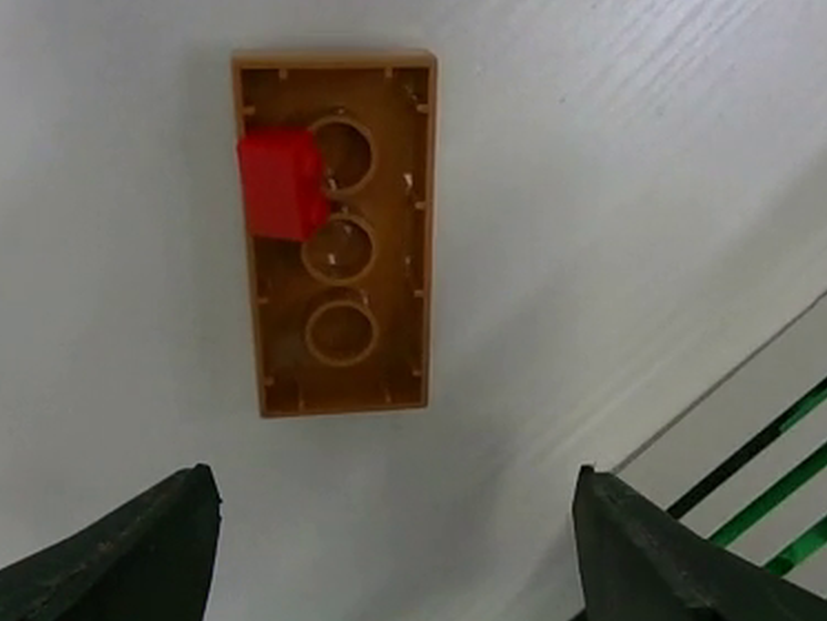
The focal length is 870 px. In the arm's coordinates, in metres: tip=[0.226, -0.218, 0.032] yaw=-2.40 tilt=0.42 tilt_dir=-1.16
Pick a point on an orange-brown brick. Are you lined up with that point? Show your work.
Orange-brown brick: pixel (342, 269)
Where the gripper would land: (375, 399)
Gap right in the image ~ -0.006 m
Gap up in the image ~ 0.032 m
Image right, in the arm's axes = (cos(yaw), sin(yaw)) = (cos(-2.40), sin(-2.40)) = (-0.737, -0.675)
Image up, in the arm's axes = (-sin(yaw), cos(yaw)) = (0.675, -0.737)
Move = gap right * image right + gap up * image up = -0.006 * (-0.737, -0.675) + 0.032 * (0.675, -0.737) = (0.026, -0.020) m
Goal = tip + move = (0.226, -0.218) + (0.026, -0.020) = (0.252, -0.238) m
Length of the move = sqrt(0.026**2 + (-0.020)**2) = 0.033 m
Lined up (within 0.02 m)? 0.033 >= 0.02, so no
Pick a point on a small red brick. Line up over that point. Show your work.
Small red brick: pixel (278, 185)
Where the gripper would land: (375, 399)
Gap right in the image ~ -0.016 m
Gap up in the image ~ 0.050 m
Image right, in the arm's axes = (cos(yaw), sin(yaw)) = (cos(-2.40), sin(-2.40)) = (-0.737, -0.675)
Image up, in the arm's axes = (-sin(yaw), cos(yaw)) = (0.675, -0.737)
Move = gap right * image right + gap up * image up = -0.016 * (-0.737, -0.675) + 0.050 * (0.675, -0.737) = (0.046, -0.026) m
Goal = tip + move = (0.226, -0.218) + (0.046, -0.026) = (0.272, -0.244) m
Length of the move = sqrt(0.046**2 + (-0.026)**2) = 0.053 m
Lined up already (within 0.02 m)? 0.053 >= 0.02, so no
